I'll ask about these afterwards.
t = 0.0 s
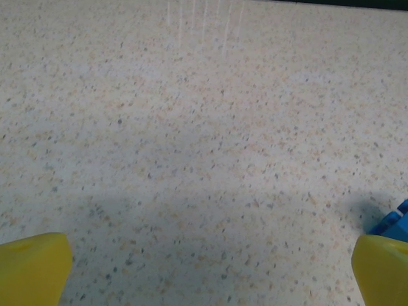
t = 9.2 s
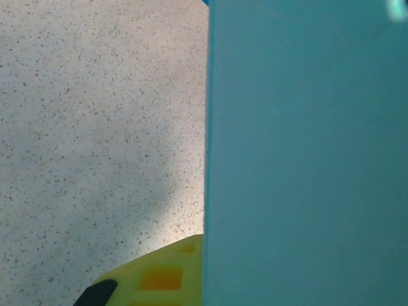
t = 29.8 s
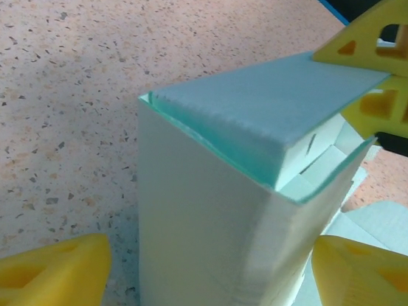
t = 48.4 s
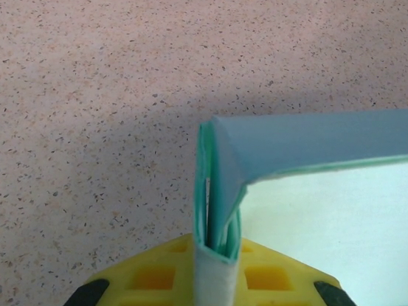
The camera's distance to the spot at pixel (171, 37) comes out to 11 inches.
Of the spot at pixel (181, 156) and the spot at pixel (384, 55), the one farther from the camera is the spot at pixel (384, 55).
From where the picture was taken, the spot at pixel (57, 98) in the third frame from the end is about 14 inches away.
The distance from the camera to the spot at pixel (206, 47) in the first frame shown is 12 inches.
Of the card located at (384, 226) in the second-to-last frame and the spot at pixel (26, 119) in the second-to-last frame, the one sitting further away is the card located at (384, 226) in the second-to-last frame.
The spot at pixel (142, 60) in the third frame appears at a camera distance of 8 inches.
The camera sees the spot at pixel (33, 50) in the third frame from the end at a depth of 14 inches.
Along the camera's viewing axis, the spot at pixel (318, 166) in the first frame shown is 9 inches out.
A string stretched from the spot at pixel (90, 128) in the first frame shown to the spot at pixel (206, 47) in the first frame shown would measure 6 inches.
